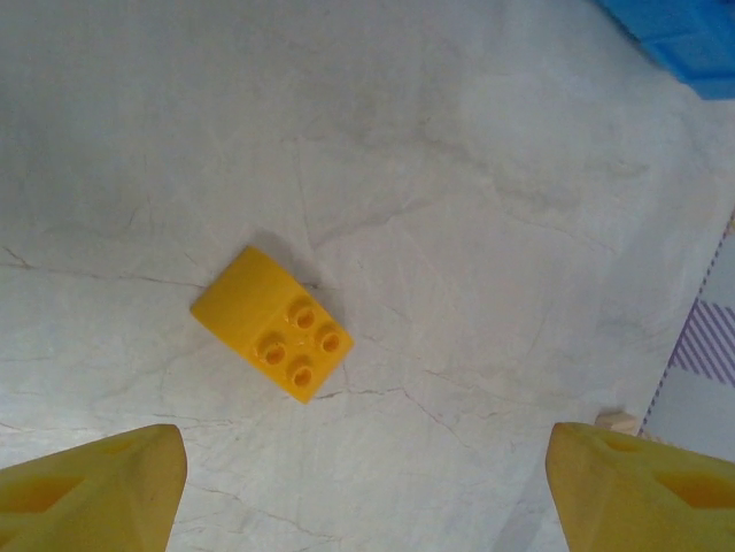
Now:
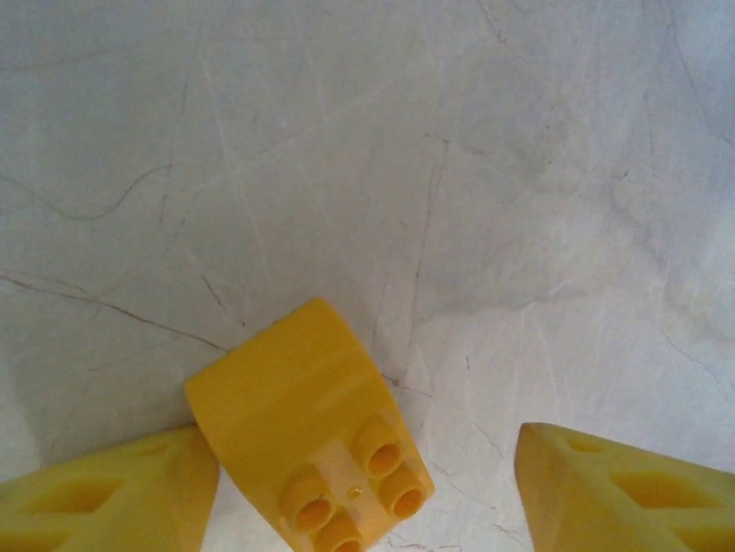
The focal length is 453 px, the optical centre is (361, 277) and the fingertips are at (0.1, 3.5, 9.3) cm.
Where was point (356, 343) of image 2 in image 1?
[275, 265]
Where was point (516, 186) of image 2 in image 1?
[351, 150]
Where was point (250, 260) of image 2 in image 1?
[205, 236]
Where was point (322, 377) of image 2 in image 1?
[261, 287]
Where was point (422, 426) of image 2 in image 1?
[343, 310]
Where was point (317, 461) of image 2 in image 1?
[271, 328]
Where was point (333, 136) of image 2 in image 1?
[228, 157]
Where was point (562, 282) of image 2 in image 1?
[408, 198]
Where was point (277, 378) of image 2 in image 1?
[237, 293]
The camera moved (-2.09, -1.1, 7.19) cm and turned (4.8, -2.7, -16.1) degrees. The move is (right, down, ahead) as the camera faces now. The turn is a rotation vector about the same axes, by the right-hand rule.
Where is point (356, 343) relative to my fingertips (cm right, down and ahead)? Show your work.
In image 1: (275, 265)
Lens distortion: small
Without the rotation = (275, 265) rotated by (-4.8, 2.7, 16.1) degrees = (298, 282)
Parallax in y = 282 − 343 = -61 px
Pixels from centre = 282 − 277 = 5 px
Depth = (focal length × move down − pixels from centre × move ahead) ÷ parallax = (453 × (-1.1) − 5 × 7.19) ÷ (-61) = (-498.3 − 35.95) ÷ (-61) = -534.25 ÷ (-61) = 8.8 cm
Right of the camera = (x − centre x) × depth ÷ focal length = (356 − 361) × 8.8 ÷ 453 = -0.1 cm
Down from the camera = (y − centre y) × depth ÷ focal length = (343 − 277) × 8.8 ÷ 453 = 1.3 cm
Offset = (right, down, depth) − fingertips = (-0.1, 1.3, 8.8) − (0.1, 3.5, 9.3) = (-0.2, -2.2, -0.5) cm
Between the fingers? no
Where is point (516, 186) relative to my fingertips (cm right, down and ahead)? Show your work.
In image 1: (351, 150)
Lens distortion: small
Without the rotation = (351, 150) rotated by (-4.8, 2.7, 16.1) degrees = (402, 195)
Parallax in x = 402 − 516 = -114 px
Pixels from centre = 402 − 361 = 41 px
Depth = (focal length × move right − pixels from centre × move ahead) ÷ parallax = (453 × (-2.09) − 41 × 7.19) ÷ (-114) = (-946.77 − 294.79) ÷ (-114) = -1241.56 ÷ (-114) = 10.9 cm
Right of the camera = (x − centre x) × depth ÷ focal length = (516 − 361) × 10.9 ÷ 453 = 3.7 cm
Down from the camera = (y − centre y) × depth ÷ focal length = (186 − 277) × 10.9 ÷ 453 = -2.2 cm
Offset = (right, down, depth) − fingertips = (3.7, -2.2, 10.9) − (0.1, 3.5, 9.3) = (3.6, -5.7, 1.6) cm
Between the fingers? no
